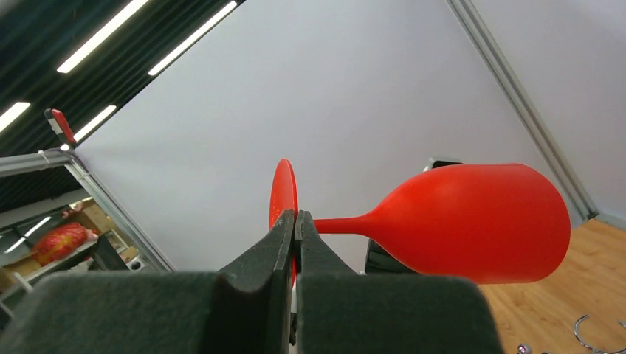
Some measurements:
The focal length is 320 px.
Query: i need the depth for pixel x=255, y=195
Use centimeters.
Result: 86.4 cm.
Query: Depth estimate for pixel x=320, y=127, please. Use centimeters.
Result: 82.1 cm.
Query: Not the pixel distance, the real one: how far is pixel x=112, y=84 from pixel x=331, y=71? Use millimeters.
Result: 3086 mm.
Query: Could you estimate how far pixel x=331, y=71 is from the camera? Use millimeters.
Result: 793 mm.
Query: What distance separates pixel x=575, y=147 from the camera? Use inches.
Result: 28.7 in.
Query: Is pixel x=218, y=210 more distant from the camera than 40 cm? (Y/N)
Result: Y.
